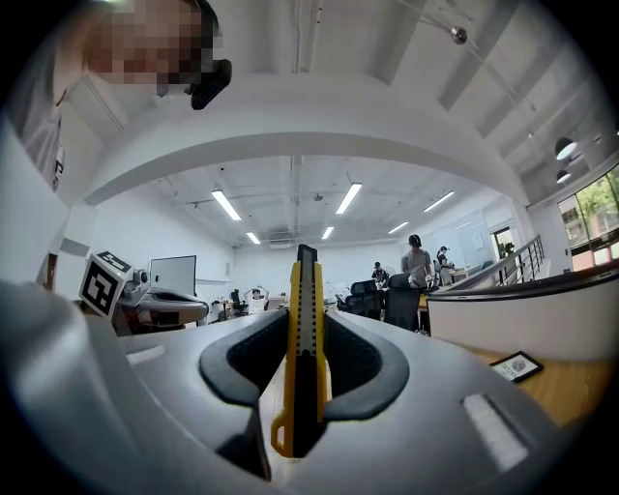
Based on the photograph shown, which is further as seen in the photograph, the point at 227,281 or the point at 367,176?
the point at 227,281

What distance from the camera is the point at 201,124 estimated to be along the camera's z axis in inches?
32.55

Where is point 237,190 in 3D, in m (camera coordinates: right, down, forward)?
(-1.781, -1.349, 3.348)

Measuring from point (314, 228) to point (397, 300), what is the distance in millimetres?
5279

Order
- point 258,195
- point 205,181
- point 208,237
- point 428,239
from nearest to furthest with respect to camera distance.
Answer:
point 205,181 → point 258,195 → point 208,237 → point 428,239

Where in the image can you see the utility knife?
[305,339]

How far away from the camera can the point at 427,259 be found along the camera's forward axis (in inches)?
83.19

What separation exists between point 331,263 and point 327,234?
1.642m

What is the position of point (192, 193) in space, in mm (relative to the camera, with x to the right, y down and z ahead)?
(-2894, -1275, 3005)

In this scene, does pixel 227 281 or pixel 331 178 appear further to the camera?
pixel 227 281

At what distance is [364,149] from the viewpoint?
104.5 cm

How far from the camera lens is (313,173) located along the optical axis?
131.73 inches

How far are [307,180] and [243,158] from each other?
9.019 ft

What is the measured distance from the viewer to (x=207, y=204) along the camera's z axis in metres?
3.475

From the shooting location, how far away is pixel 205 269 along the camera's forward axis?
4.263 metres

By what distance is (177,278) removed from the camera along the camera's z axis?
1.919 meters

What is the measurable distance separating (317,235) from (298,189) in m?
3.089

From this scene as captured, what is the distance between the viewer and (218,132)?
31.80 inches
